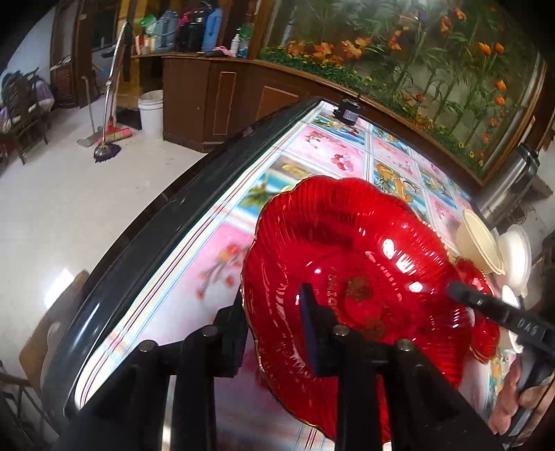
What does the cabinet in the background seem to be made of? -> It seems to be made of brown wood.
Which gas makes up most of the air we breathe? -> Nitrogen
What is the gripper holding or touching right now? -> A shiny red dish
What depth would a depth sensor at the camera report for the spot at (227, 294)? [mm] -> about 153 mm
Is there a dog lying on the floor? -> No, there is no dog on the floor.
